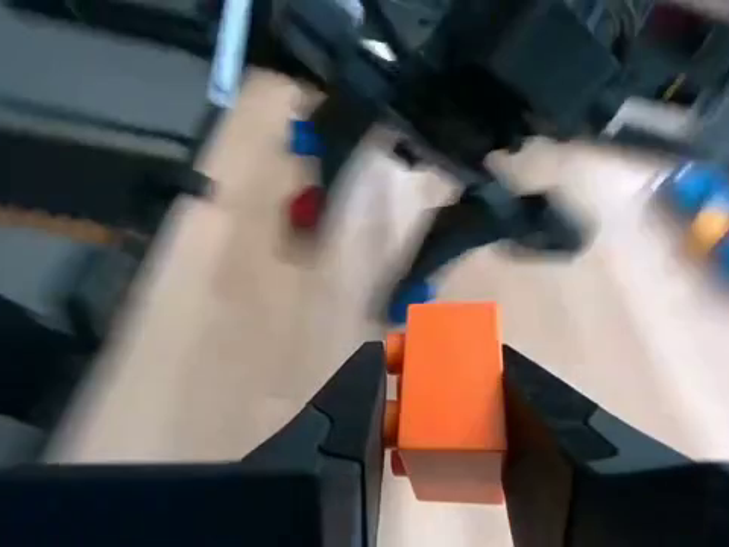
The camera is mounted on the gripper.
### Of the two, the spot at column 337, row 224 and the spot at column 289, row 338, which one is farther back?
spot at column 337, row 224

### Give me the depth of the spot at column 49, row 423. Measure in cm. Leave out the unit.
27.7

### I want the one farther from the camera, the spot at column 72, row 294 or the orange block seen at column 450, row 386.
spot at column 72, row 294

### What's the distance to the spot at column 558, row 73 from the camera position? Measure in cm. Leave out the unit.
17.5

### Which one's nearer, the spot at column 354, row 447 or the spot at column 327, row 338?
spot at column 354, row 447

